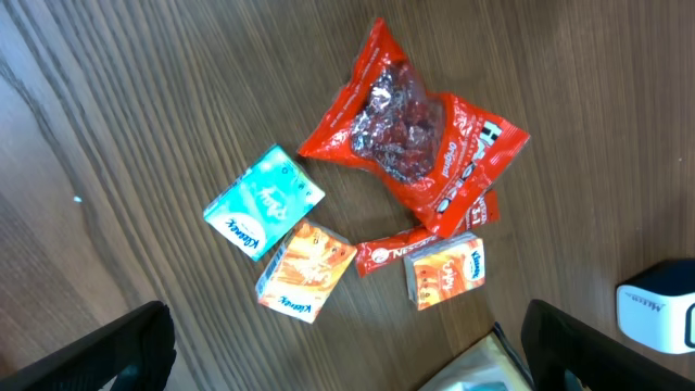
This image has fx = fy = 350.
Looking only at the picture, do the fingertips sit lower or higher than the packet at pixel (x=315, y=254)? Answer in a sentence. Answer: The fingertips are lower in the picture.
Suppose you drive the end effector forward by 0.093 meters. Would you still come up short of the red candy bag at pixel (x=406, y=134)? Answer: Yes
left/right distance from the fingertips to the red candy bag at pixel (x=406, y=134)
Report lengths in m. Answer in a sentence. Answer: In the left-right direction, the red candy bag at pixel (x=406, y=134) is displaced from the claw by 0.044 meters right.
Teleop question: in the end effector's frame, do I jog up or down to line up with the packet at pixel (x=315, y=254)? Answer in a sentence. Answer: For pointing at the packet at pixel (x=315, y=254), the required vertical shift in the gripper's frame is down.
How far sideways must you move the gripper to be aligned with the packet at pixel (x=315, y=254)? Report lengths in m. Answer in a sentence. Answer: With respect to the gripper tips, the lateral displacement of the packet at pixel (x=315, y=254) is 0.025 meters left.
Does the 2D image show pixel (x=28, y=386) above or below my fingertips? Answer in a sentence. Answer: In the 2D image, pixel (x=28, y=386) is below the fingertips.
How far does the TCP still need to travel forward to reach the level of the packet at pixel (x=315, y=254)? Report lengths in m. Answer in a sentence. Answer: The fingertips would draw level with the packet at pixel (x=315, y=254) after a forward move of 0.157 meters.
